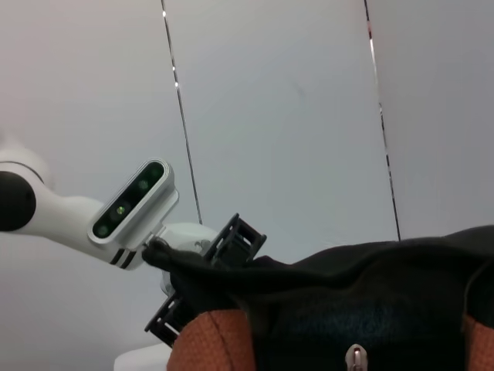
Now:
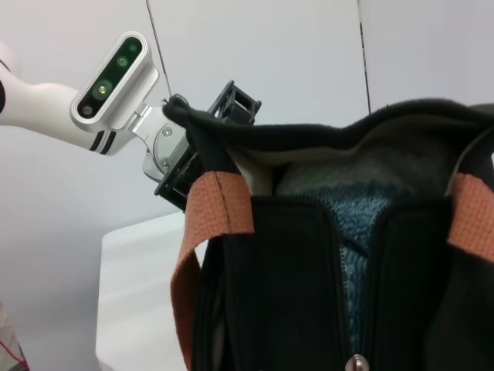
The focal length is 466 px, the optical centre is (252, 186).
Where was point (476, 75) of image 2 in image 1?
out of view
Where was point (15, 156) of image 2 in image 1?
[40, 267]
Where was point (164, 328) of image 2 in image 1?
out of view
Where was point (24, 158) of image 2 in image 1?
[48, 270]
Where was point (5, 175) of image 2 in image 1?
[26, 286]
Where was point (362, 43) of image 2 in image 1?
[389, 172]
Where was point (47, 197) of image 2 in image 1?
[64, 311]
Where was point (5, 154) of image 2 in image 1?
[30, 264]
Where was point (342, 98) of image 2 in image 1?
[370, 224]
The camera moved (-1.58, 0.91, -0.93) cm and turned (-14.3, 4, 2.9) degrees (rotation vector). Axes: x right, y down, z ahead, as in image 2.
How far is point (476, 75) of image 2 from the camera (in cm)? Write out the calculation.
In image 1: out of view, so can't triangulate
Depth by eye ≈ 71.4 cm
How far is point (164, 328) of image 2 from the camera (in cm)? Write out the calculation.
In image 1: out of view, so can't triangulate
Depth by eye ≈ 62.1 cm
